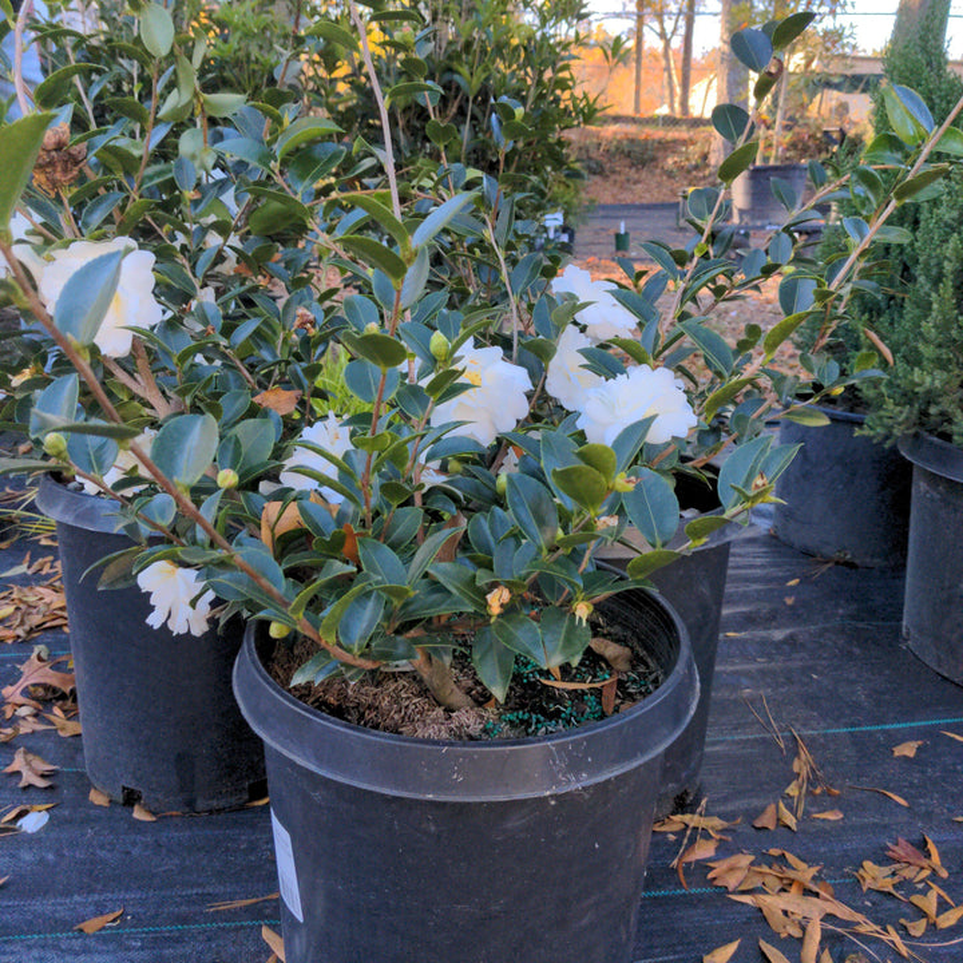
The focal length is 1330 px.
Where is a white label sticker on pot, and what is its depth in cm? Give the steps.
Position in the image: (286, 868)
Endpoints: (273, 811), (298, 922)
Size in the image = √((298 - 273)² + (922 - 811)²) = 114 px
True size ≈ 7.7 cm
Distance from the camera = focal length · true size / size in the image = 1330 · 7.7 / 114 = 89.8 cm
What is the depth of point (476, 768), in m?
0.778
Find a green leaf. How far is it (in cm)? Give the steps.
Position in the image: (88, 297)
Endpoints: (68, 336), (113, 252)
Size in the image = √((113 - 68)² + (336 - 252)²) = 95 px
True size ≈ 4.6 cm
Distance from the camera = focal length · true size / size in the image = 1330 · 4.6 / 95 = 64.4 cm
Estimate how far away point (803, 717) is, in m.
1.401
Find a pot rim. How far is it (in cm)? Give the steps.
Position in the image: (467, 759)
Endpoints: (262, 738), (684, 726)
Size in the image = √((684 - 262)² + (738 - 726)²) = 422 px
True size ≈ 25.1 cm
Distance from the camera = focal length · true size / size in the image = 1330 · 25.1 / 422 = 79.1 cm
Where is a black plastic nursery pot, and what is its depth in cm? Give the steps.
Position in the image: (146, 681)
Endpoints: (44, 478), (210, 809)
Size in the image = √((210 - 44)² + (809 - 478)²) = 370 px
True size ≈ 31.9 cm
Distance from the camera = focal length · true size / size in the image = 1330 · 31.9 / 370 = 114.7 cm
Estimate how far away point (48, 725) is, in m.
1.340
